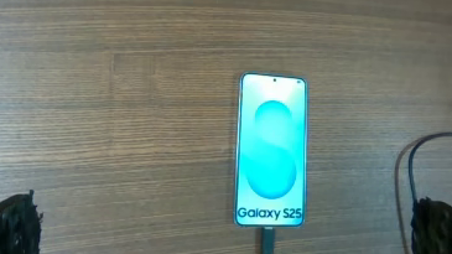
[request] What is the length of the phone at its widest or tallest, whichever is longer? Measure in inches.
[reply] About 5.7 in, I think.
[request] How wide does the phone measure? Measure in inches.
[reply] Somewhere near 2.7 in.
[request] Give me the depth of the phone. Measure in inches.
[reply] Its depth is about 15.9 in.
